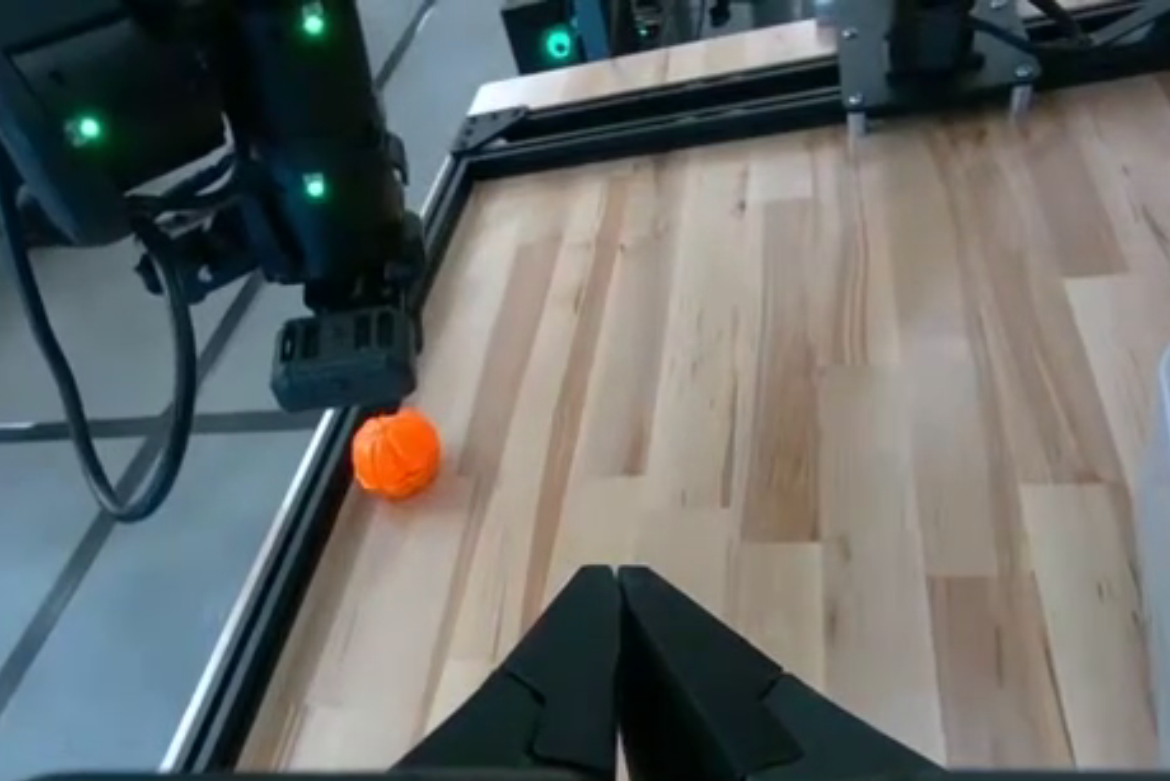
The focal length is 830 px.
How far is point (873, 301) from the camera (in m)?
0.483
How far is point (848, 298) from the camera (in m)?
0.490
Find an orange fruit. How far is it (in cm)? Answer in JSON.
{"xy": [398, 454], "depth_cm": 46.8}
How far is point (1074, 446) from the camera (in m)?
0.386
